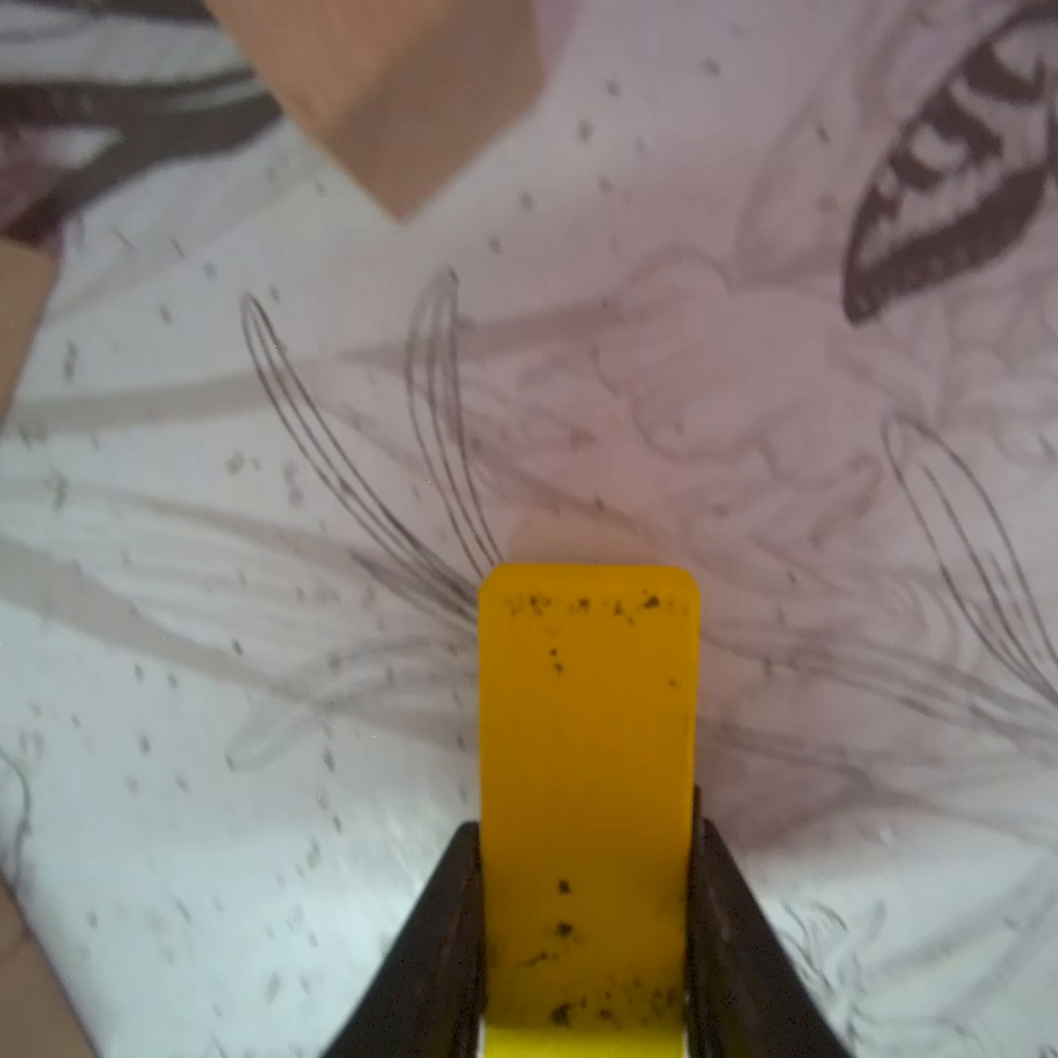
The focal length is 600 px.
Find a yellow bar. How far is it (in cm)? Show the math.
Pixel: (589, 633)
Edges: (481, 811), (691, 811)
Span in pixels = 691 - 481 = 210 px
Physical span ≈ 2.9 cm
Distance = focal length · physical span / span in pixels = 600 · 2.9 / 210 = 8.3 cm
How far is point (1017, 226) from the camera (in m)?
0.088
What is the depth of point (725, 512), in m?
0.094
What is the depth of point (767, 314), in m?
0.090
